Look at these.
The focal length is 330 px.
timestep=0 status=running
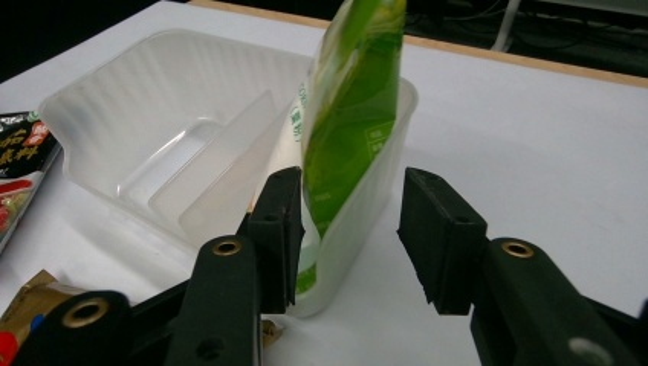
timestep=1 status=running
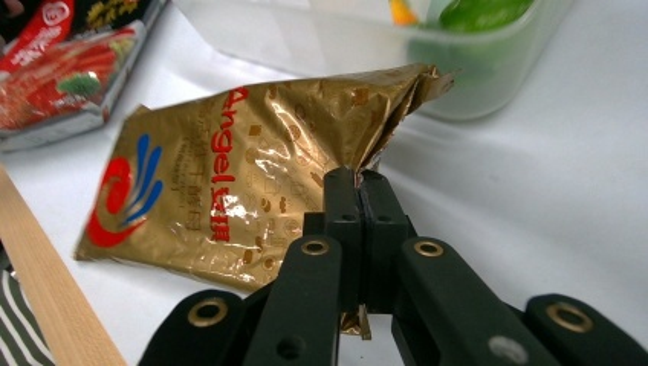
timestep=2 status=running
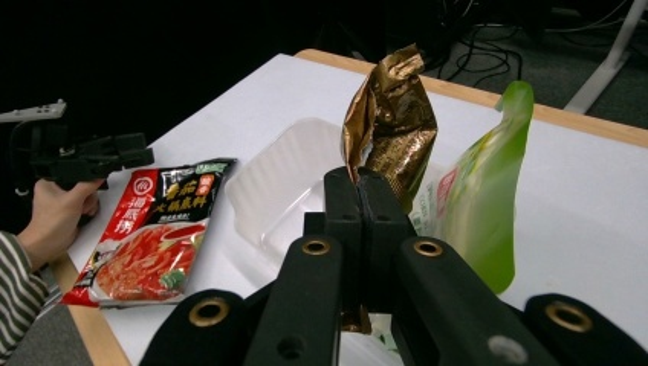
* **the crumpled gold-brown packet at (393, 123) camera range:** 12.6 cm
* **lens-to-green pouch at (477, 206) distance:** 16.1 cm
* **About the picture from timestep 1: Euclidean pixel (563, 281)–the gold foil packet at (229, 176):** 12.0 cm
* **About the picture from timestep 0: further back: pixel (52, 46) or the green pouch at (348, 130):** pixel (52, 46)
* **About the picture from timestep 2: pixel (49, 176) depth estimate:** 40.7 cm
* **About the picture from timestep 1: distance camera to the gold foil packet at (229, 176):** 12.6 cm
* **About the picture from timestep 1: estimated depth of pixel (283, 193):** 11.2 cm
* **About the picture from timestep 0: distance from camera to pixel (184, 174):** 21.3 cm
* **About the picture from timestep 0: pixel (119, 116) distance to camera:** 27.5 cm
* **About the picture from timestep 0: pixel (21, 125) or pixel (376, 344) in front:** pixel (376, 344)
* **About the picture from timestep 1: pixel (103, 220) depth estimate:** 17.0 cm
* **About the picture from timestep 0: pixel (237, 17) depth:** 50.0 cm
